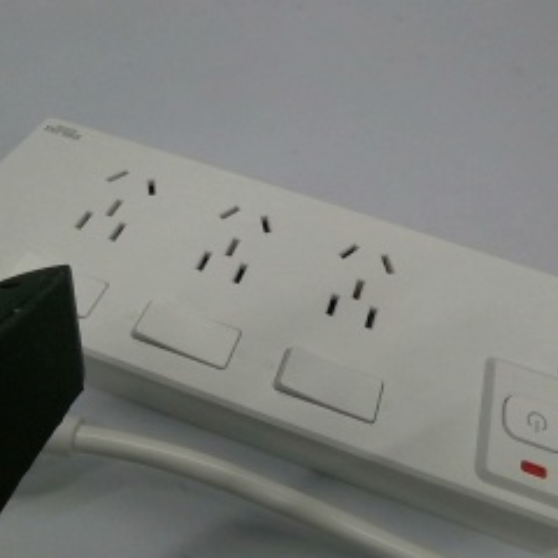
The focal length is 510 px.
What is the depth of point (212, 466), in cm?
13.2
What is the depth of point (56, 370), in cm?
8.3
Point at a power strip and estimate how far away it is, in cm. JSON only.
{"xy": [261, 338], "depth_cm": 15.1}
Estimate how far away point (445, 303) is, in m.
0.165
